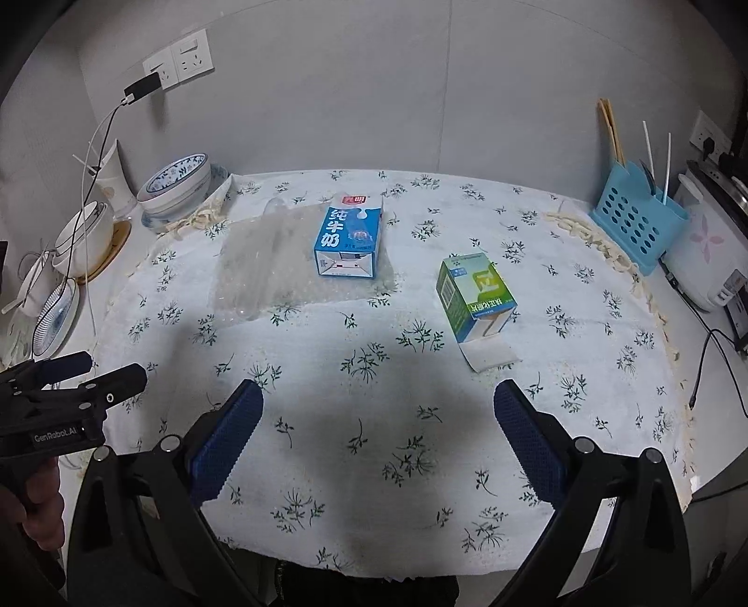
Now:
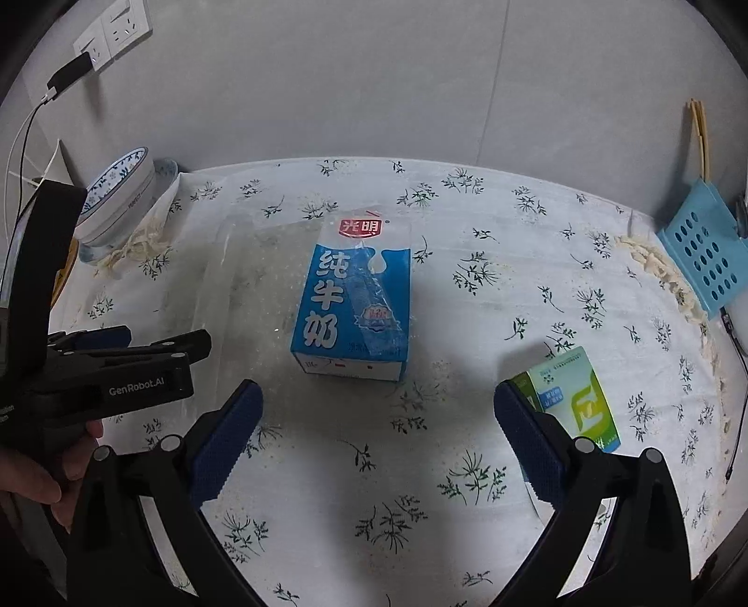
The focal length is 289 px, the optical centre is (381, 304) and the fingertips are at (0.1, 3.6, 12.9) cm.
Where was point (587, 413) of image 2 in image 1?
[485, 282]
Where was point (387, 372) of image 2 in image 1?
[365, 270]
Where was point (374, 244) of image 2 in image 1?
[361, 206]
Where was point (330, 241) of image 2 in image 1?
[336, 205]
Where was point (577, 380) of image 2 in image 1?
[478, 267]
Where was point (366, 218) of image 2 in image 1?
[357, 195]
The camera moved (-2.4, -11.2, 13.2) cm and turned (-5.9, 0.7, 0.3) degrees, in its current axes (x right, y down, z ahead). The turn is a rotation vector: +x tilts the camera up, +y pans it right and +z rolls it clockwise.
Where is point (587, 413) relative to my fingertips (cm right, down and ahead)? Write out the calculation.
Same point in image 1: (485, 282)
Lens distortion: too large to triangulate
Depth by eye ≈ 12.9 cm
Right of the camera ≈ 12.2 cm
Down from the camera ≈ 6.4 cm
Offset = (right, down, depth) - fingertips = (12.2, 6.4, 12.9) - (0.1, 3.6, 12.9) = (12.1, 2.8, 0.0) cm
Would closing now pinch that exact spot? no
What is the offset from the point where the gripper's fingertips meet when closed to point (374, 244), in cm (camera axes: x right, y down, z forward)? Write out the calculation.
Same point in image 1: (361, 206)
Lens distortion: too large to triangulate
Depth by eye ≈ 18.9 cm
Right of the camera = (x - centre x) × depth / focal length = (374 - 381) × 18.9 / 289 = -0.5 cm
Down from the camera = (y - centre y) × depth / focal length = (244 - 304) × 18.9 / 289 = -3.9 cm
Offset = (right, down, depth) - fingertips = (-0.5, -3.9, 18.9) - (0.1, 3.6, 12.9) = (-0.6, -7.5, 6.0) cm
Would closing now pinch that exact spot? no
